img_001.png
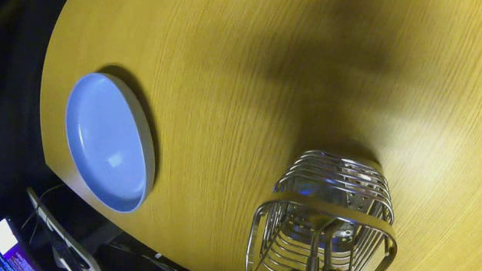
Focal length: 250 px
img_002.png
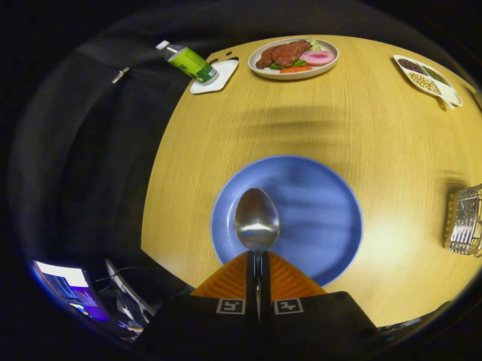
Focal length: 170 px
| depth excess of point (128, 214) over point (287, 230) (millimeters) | 484 |
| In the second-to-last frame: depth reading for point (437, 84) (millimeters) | 141 |
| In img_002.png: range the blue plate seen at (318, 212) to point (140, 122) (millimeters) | 846 |
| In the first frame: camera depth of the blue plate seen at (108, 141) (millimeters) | 348 |
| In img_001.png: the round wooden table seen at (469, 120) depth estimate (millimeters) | 132 |
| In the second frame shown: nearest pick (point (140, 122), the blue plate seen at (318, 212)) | blue plate seen at (318, 212) |
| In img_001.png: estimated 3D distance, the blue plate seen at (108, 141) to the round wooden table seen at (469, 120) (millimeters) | 430 |
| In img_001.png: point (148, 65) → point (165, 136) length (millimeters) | 99 |
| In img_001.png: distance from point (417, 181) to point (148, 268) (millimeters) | 1281 |
